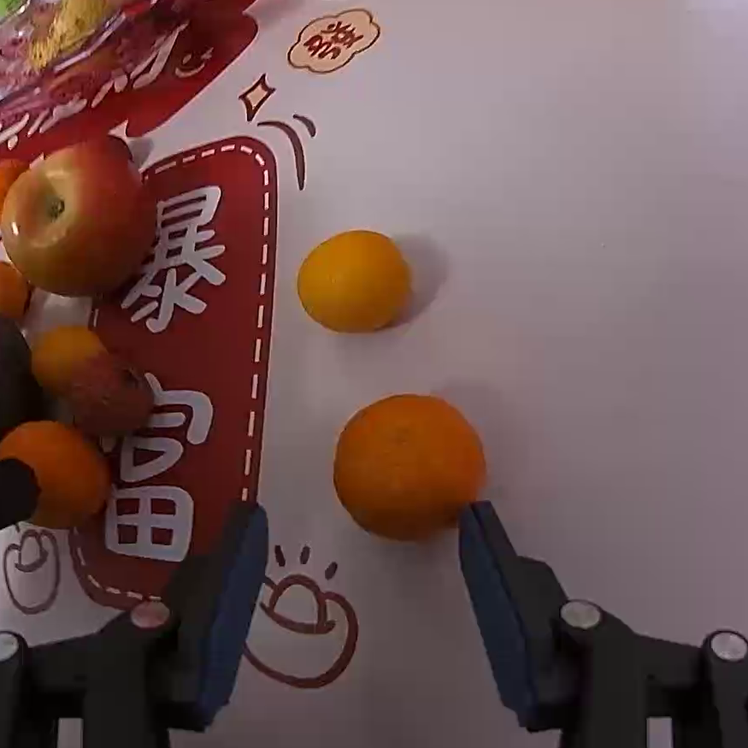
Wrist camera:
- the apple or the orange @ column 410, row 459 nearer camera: the orange
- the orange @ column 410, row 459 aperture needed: 0.04 metres
